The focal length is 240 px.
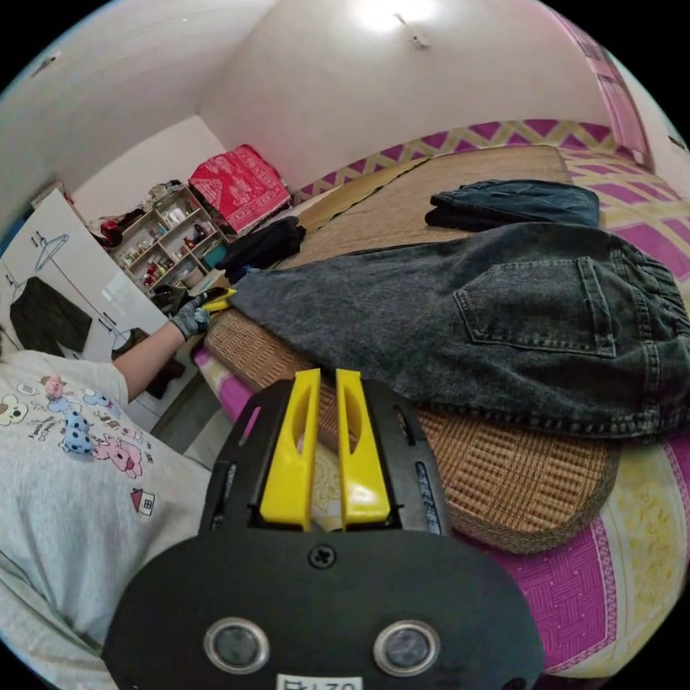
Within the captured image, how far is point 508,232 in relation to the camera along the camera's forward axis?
0.869ft

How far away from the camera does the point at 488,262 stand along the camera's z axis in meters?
0.28

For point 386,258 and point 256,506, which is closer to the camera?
point 256,506

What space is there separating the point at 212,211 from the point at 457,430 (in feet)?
9.63

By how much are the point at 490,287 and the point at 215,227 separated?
2.93 m

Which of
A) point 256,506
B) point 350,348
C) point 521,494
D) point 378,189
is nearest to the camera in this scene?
point 256,506

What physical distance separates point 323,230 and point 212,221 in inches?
87.43

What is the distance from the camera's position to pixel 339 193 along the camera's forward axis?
5.085 ft

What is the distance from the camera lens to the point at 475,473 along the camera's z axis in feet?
0.47

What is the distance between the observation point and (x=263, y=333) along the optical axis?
47.2 cm

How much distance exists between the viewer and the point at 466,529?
0.395 ft

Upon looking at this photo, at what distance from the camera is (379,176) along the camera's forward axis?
140.4cm

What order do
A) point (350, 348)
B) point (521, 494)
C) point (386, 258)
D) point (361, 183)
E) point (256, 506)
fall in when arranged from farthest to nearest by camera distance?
point (361, 183) → point (386, 258) → point (350, 348) → point (521, 494) → point (256, 506)

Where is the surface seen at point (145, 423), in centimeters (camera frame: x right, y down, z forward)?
(-211.5, 77.4, 188.9)

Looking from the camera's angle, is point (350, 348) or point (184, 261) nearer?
point (350, 348)

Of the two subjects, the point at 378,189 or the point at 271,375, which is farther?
the point at 378,189

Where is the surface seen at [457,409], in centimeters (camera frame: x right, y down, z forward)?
(9.2, 5.0, 17.8)

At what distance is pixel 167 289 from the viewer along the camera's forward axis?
1.88m

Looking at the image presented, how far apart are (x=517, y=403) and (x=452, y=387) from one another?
55 millimetres

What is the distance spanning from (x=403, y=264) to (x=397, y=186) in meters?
0.84

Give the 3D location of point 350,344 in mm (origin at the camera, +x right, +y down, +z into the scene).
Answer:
(6, -1, 297)

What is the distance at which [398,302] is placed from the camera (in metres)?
0.32

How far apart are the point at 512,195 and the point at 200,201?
9.522 ft
